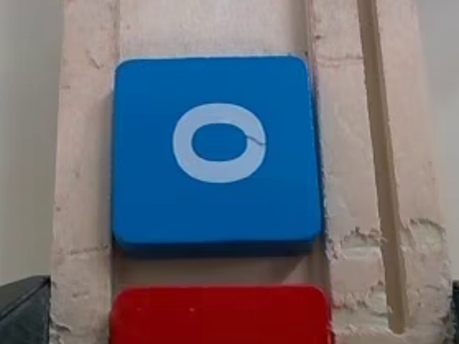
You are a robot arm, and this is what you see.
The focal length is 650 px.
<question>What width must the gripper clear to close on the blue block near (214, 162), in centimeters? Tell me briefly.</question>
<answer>The estimated width of the blue block near (214, 162) is 3.2 cm.</answer>
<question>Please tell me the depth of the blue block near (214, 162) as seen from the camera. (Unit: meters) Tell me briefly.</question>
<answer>The blue block near (214, 162) has a depth from the camera of 0.103 m.</answer>
